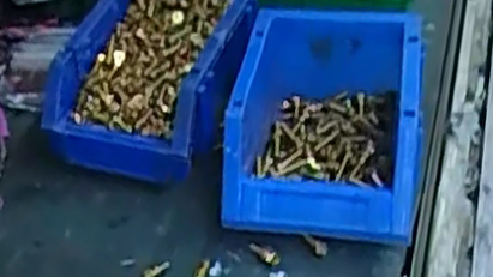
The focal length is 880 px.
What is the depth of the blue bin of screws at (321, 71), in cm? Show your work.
Edges: (321, 11), (321, 237)
Physical span ≈ 14.3 cm
Span in pixels = 237 − 11 = 226 px
Depth = focal length × physical span ÷ span in pixels = 880 × 14.3 ÷ 226 = 55.7 cm
